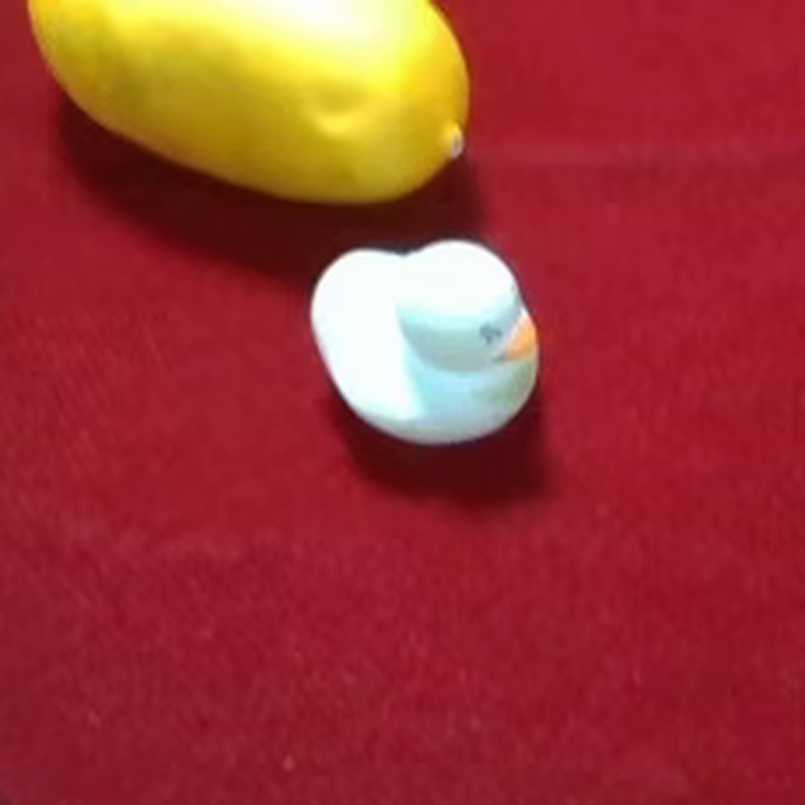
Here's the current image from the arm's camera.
Hey, how wide's the tiny white rubber duck figurine (mm)? Tell me briefly.
Around 47 millimeters, I'd say.
